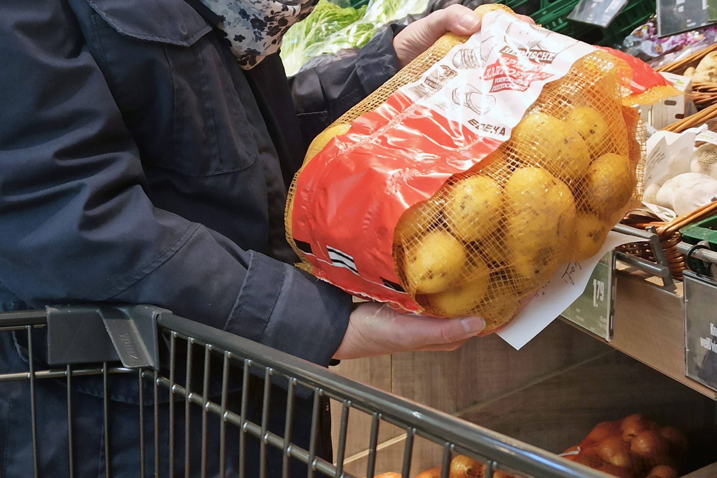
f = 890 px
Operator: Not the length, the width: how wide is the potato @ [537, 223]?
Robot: 5.7 centimeters
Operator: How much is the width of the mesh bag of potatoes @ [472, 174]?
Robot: 22.8 centimeters
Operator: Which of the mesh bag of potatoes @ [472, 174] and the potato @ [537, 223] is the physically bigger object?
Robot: The mesh bag of potatoes
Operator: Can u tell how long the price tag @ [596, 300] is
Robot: 8.5 centimeters
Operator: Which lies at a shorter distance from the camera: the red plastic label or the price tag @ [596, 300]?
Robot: The red plastic label
